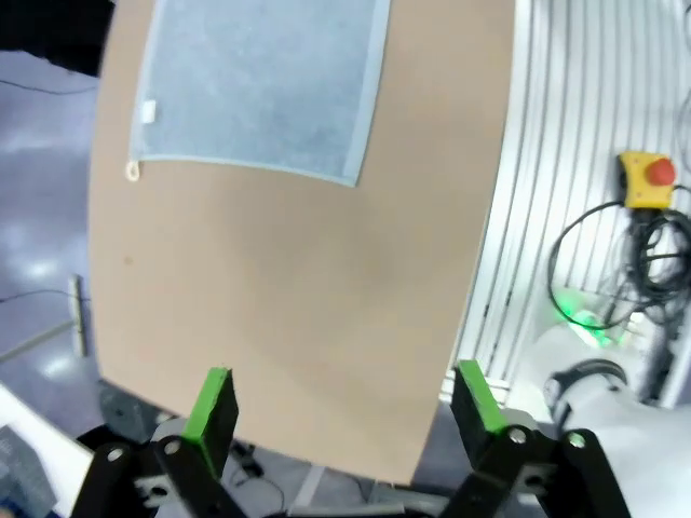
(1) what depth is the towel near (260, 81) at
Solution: roughly 44.4 cm
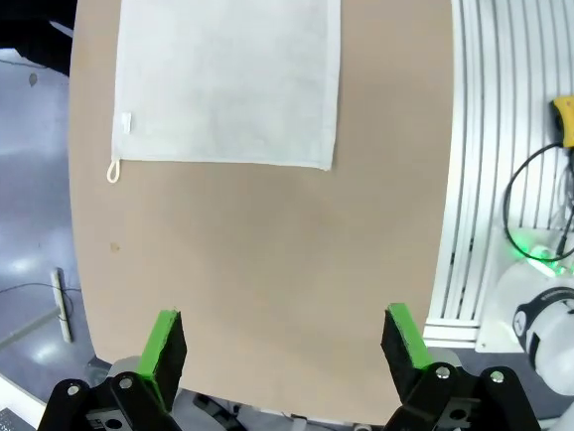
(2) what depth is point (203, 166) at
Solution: roughly 49.0 cm
